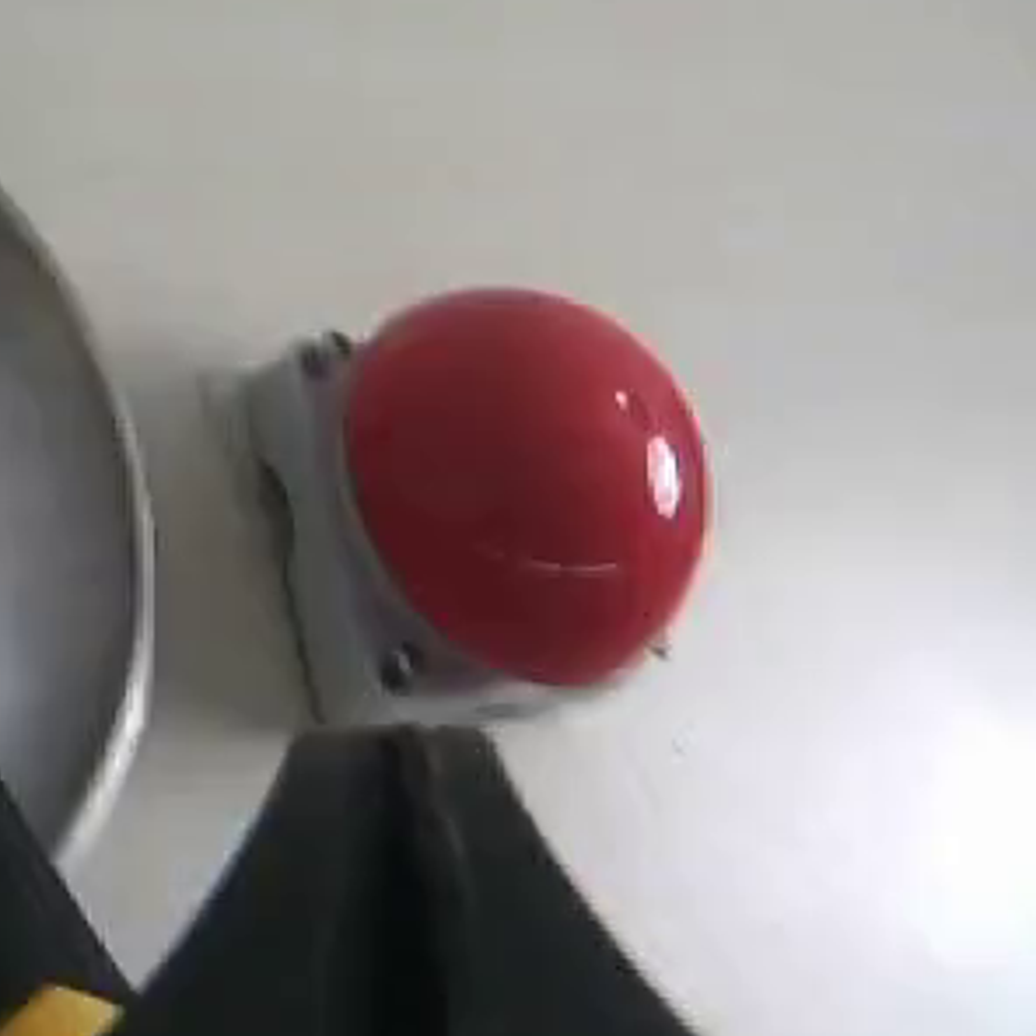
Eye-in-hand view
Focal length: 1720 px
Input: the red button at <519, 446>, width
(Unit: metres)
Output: The red button at <519, 446>: about 0.077 metres.
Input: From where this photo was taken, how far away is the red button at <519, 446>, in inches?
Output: Approximately 13.9 inches.
